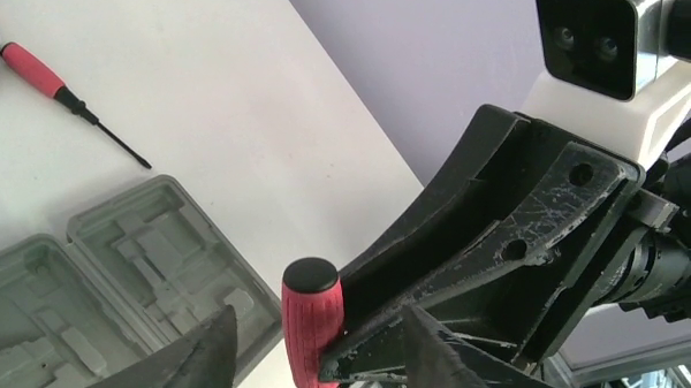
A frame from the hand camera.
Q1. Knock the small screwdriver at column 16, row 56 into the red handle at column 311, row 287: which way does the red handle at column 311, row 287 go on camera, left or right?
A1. Right.

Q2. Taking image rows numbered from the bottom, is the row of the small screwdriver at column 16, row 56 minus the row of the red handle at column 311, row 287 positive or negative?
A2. Positive.

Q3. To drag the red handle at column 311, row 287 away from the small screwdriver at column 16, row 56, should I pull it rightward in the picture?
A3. Yes.

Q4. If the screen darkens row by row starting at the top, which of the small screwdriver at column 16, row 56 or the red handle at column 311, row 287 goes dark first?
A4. The small screwdriver.

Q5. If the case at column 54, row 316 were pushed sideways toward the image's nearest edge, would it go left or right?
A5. Left.

